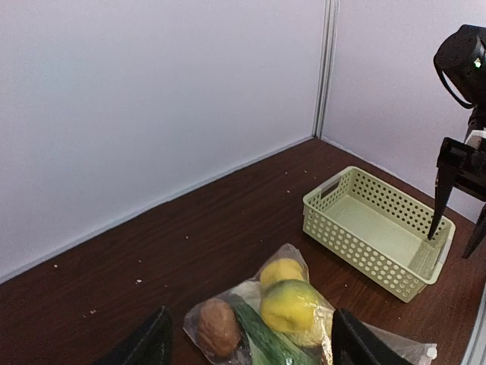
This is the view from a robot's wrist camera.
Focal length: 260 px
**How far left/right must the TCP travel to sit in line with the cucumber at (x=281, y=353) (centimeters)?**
3.7 centimetres to the right

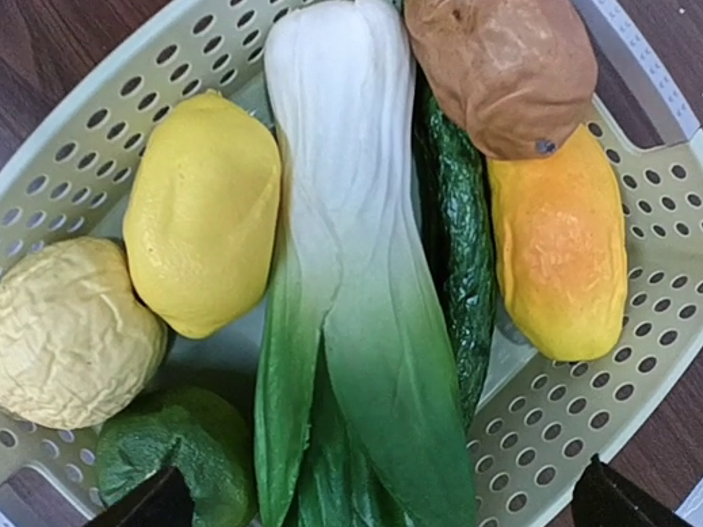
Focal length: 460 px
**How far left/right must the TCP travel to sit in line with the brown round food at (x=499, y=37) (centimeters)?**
3.5 centimetres to the right

